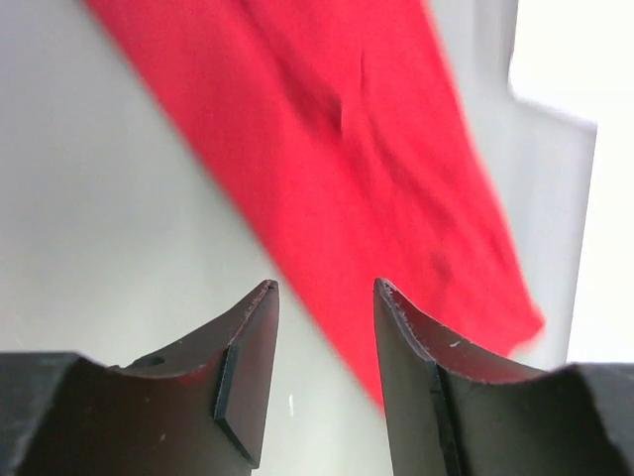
### quick check: the red shirt at (376, 169) or the point at (561, 308) closer to cam? Tell me briefly.
The red shirt at (376, 169) is closest.

### Could you check if the point at (144, 363) is closer to the camera than 4.3 inches?
yes

### Depth reading at the point at (401, 225)? Tell me briefly.
12.1 inches from the camera.

